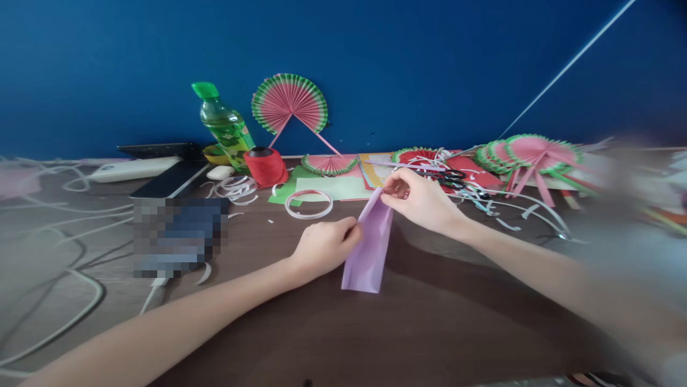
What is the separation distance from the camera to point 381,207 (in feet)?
0.776

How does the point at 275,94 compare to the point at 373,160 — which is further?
the point at 373,160

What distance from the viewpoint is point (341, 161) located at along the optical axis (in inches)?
16.51

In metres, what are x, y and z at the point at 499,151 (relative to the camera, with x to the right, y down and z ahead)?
(0.378, -0.134, 0.398)

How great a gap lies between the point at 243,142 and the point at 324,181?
18.6 cm

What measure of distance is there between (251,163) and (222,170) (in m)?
0.118

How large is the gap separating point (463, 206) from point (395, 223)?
0.147 meters

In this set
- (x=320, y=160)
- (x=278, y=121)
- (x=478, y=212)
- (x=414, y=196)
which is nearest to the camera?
(x=414, y=196)

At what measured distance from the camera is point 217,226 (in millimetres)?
307

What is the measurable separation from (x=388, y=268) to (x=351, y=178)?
0.803 feet

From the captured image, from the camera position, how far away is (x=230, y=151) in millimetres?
339

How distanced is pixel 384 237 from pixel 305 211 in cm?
15.7

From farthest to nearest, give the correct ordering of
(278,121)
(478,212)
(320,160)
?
(320,160) > (278,121) > (478,212)

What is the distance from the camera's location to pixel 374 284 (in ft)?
0.610

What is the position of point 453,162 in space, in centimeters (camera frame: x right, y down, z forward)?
(27.4, -10.2, 40.5)

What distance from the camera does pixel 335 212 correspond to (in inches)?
12.17

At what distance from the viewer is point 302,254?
0.638 ft

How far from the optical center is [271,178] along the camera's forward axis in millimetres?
344

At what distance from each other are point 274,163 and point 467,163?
44.0 cm

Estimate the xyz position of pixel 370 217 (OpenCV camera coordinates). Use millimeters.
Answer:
(45, 39, 230)

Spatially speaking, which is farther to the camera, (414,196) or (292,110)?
(292,110)

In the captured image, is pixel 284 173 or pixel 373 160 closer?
pixel 284 173

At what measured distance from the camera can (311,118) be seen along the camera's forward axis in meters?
0.361
